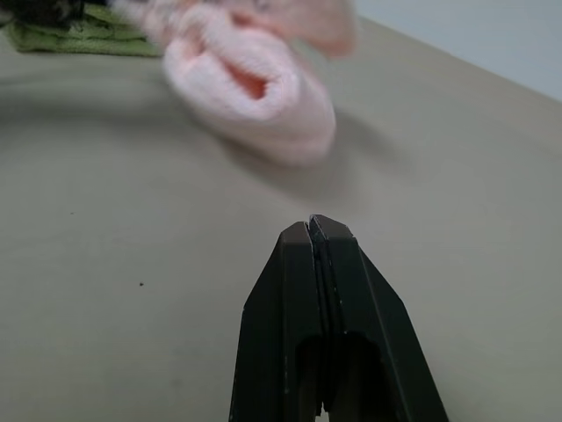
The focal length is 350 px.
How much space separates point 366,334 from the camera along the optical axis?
0.188ft

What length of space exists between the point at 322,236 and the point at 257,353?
2.9 centimetres

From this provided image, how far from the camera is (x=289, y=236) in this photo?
7.9 cm

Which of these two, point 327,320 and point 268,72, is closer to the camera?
point 327,320

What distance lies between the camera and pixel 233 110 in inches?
7.58

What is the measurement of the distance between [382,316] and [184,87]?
180 mm

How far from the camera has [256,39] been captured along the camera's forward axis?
0.19 m

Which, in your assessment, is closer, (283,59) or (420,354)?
(420,354)

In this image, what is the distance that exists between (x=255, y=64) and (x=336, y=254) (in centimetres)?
14.7

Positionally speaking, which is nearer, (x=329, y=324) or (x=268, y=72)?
(x=329, y=324)

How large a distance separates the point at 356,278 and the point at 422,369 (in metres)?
0.02

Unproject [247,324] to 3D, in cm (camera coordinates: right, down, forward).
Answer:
(-0.5, 2.0, 6.2)

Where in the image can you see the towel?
(255,87)

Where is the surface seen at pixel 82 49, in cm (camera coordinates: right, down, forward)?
(-21.0, -17.5, 37.2)

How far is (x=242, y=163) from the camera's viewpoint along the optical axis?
262 mm

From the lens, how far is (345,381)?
6.2cm

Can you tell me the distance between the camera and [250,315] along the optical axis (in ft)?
0.21

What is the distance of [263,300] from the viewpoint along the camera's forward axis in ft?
0.21
